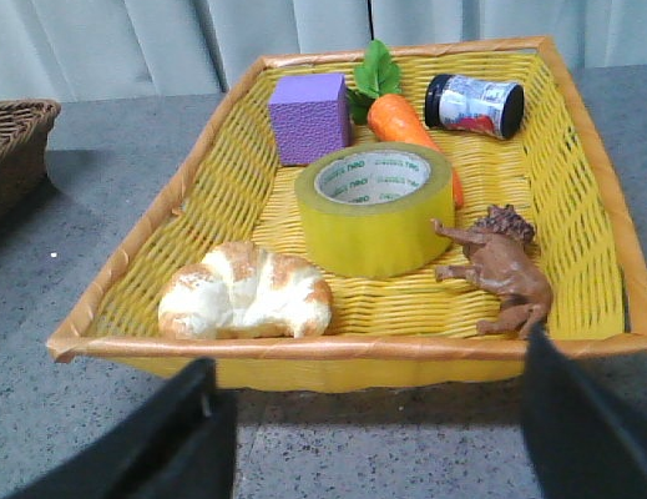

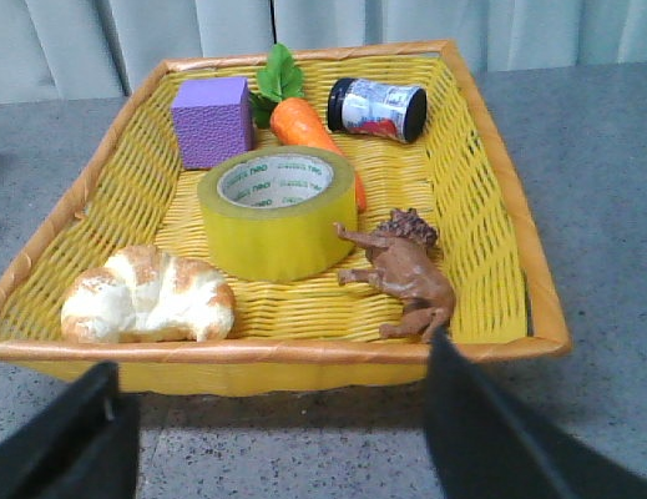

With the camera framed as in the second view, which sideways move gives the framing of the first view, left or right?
left
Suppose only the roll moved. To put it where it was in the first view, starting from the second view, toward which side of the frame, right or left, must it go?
right
